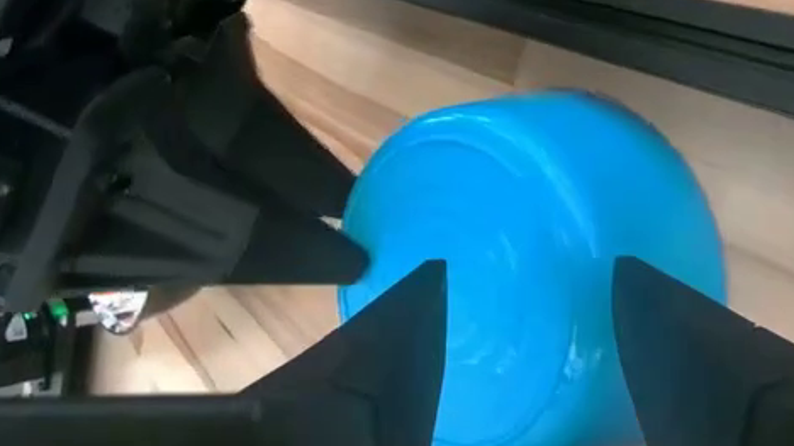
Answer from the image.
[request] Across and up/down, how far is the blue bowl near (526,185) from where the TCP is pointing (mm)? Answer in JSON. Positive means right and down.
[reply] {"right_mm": 0, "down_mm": -11}
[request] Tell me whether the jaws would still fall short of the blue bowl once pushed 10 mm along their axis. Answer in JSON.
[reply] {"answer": true}
